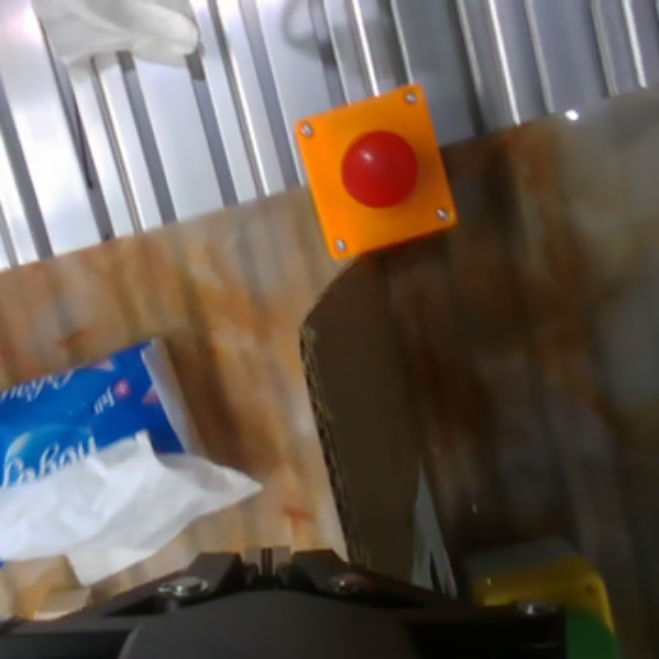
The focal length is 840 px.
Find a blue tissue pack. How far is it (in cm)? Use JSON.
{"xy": [12, 439], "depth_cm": 48.7}
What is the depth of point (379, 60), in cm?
51.3
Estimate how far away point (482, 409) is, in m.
0.539
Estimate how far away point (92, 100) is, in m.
0.513
